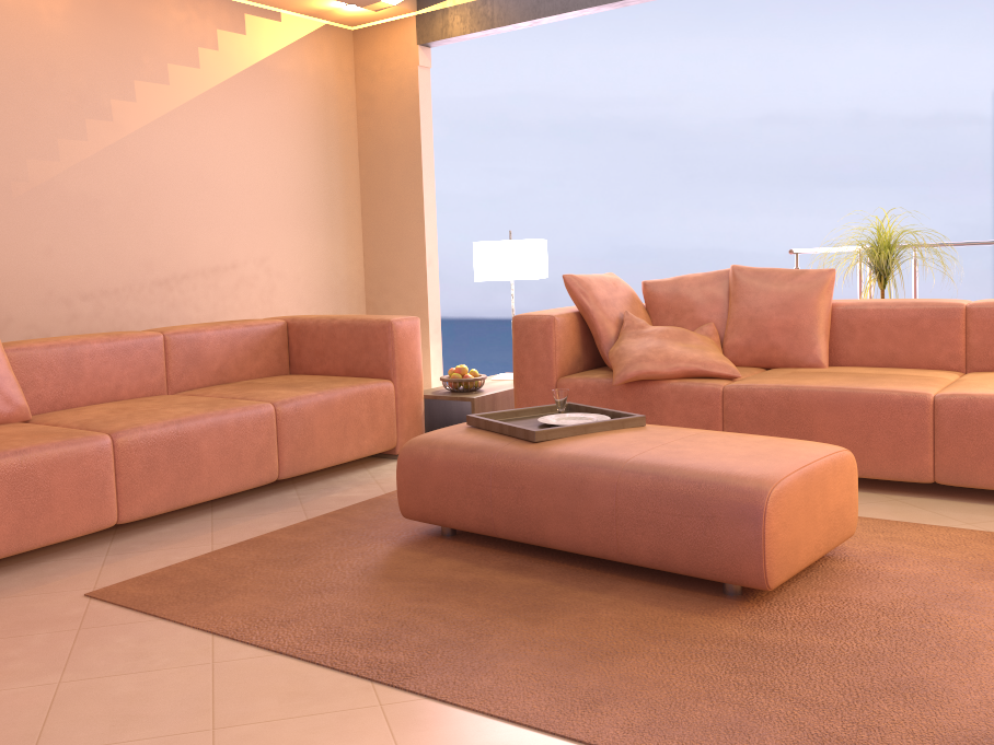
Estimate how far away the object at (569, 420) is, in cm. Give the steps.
Endpoints: (537, 420), (609, 417)
True size ~ 23.9 cm
Size in the image = sqrt((609 - 537)**2 + (420 - 417)**2) = 72 px
Focal length ~ 970 px
Depth = focal length * true size / size in the image = 970 * 23.9 / 72 = 322.0 cm
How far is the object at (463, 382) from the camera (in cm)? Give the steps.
Endpoints: (439, 379), (486, 379)
True size ~ 23.4 cm
Size in the image = 486 - 439 = 47 px
Depth = focal length * true size / size in the image = 970 * 23.4 / 47 = 482.9 cm
